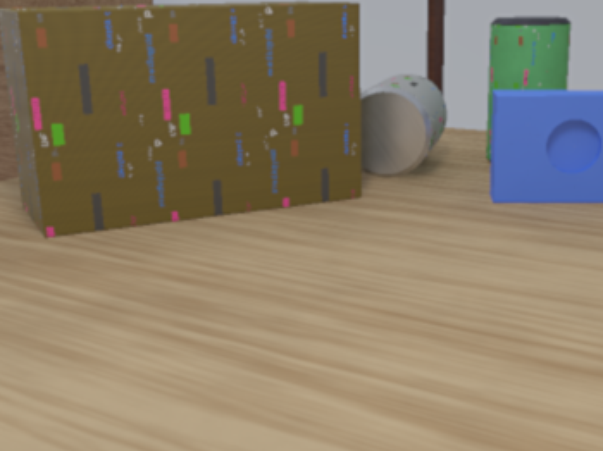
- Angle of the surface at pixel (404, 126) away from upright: 0°
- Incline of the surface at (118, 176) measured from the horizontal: 90°
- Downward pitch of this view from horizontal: 15°
